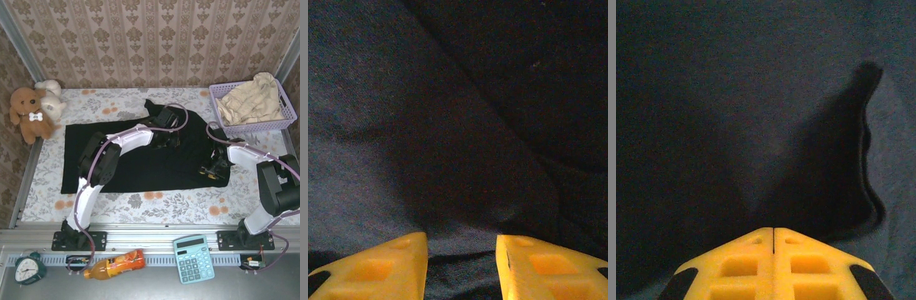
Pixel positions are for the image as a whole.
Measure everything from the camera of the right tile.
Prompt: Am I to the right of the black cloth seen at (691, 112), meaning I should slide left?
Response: Yes.

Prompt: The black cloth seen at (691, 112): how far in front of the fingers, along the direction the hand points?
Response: 24 millimetres.

